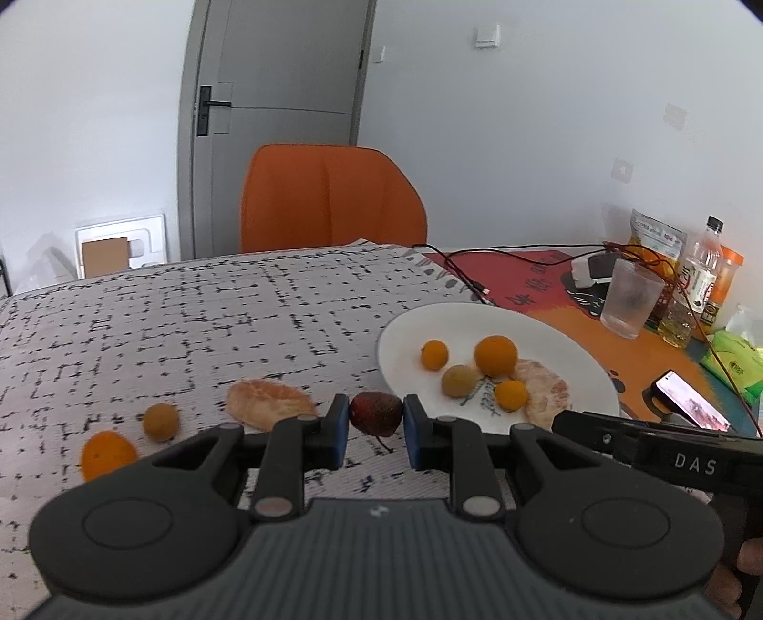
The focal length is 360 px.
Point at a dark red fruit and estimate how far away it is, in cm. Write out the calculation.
Location: (375, 412)
Opposite edges: (372, 435), (378, 392)
Size in pixels = √((378 − 372)² + (435 − 392)²) = 43 px
Physical size ≈ 1.7 cm
Depth = focal length × physical size / size in pixels = 360 × 1.7 / 43 = 14.2 cm
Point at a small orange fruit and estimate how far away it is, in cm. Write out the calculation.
Location: (494, 352)
Opposite edges: (495, 335), (495, 377)
Size in pixels = 377 − 335 = 42 px
Physical size ≈ 3.6 cm
Depth = focal length × physical size / size in pixels = 360 × 3.6 / 42 = 30.9 cm
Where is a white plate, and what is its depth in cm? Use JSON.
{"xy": [459, 325], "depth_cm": 33.6}
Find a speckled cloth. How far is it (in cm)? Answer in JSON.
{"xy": [88, 352], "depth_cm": 25.0}
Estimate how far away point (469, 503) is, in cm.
6.0
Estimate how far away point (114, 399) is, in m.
0.21
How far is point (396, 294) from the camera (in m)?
0.44
